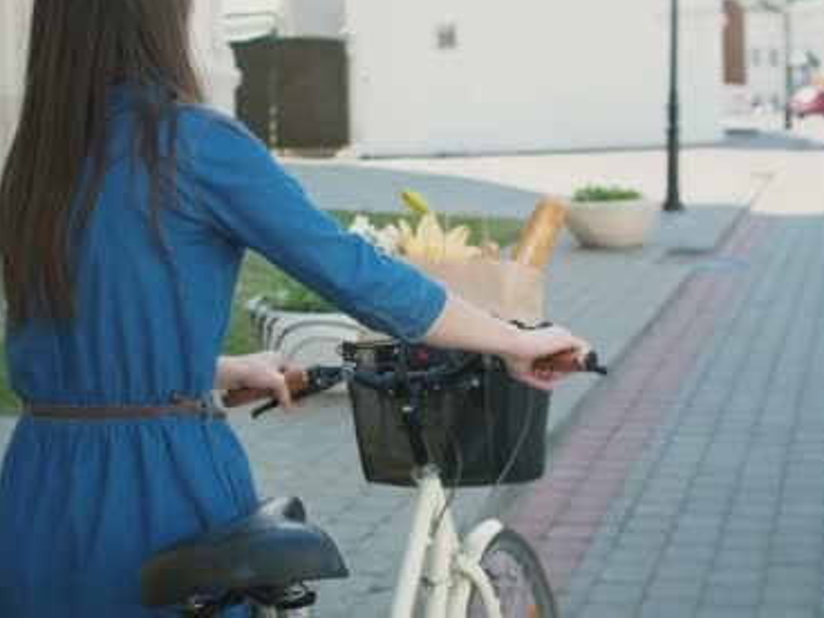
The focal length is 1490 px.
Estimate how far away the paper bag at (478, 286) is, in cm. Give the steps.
Endpoints: (412, 263), (543, 306)
Physical size ≈ 24.8 cm
Size in the image = √((543 - 412)² + (306 - 263)²) = 138 px
Distance = focal length · physical size / size in the image = 1490 · 24.8 / 138 = 267.8 cm
